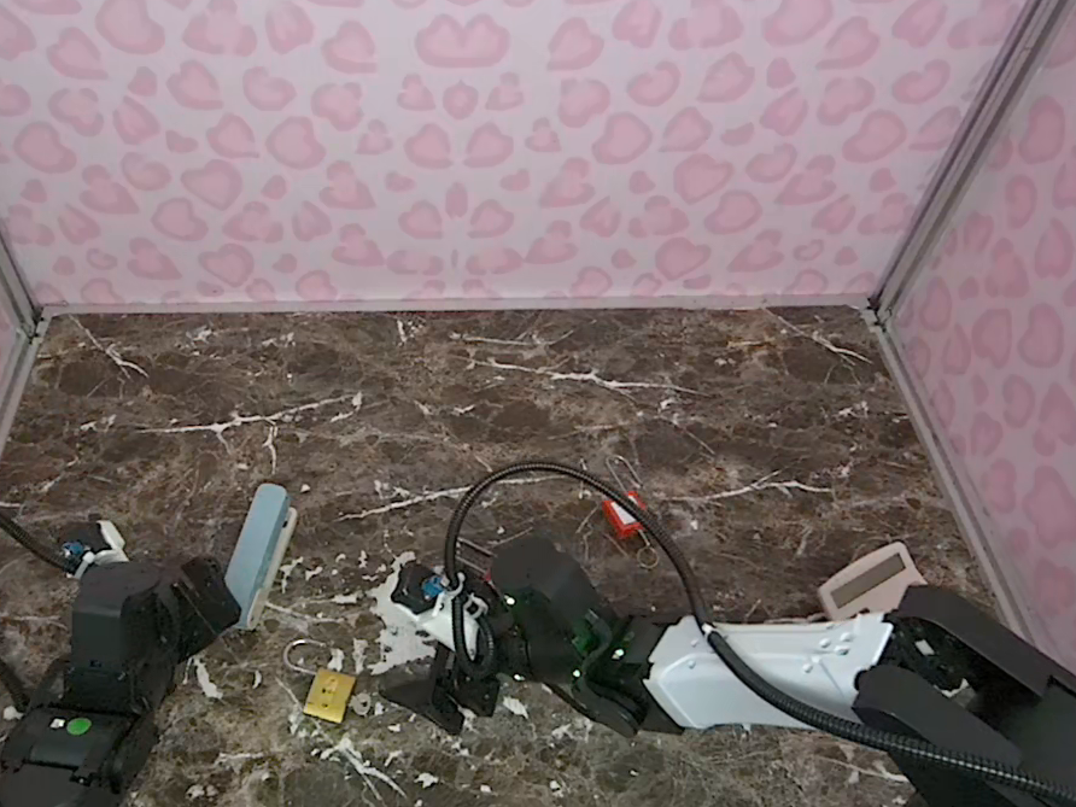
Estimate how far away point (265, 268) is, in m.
1.223
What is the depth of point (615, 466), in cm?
105.7
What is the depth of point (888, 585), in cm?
93.5
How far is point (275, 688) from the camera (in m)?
0.898
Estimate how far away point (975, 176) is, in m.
1.065
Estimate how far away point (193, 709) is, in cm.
88.6
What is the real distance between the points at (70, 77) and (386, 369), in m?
0.501
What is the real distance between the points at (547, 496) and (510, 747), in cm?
28.7
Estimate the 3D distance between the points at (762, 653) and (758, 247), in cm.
76.5
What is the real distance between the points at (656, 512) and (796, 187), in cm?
45.1
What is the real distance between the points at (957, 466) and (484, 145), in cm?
70.5
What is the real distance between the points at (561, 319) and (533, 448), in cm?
22.1
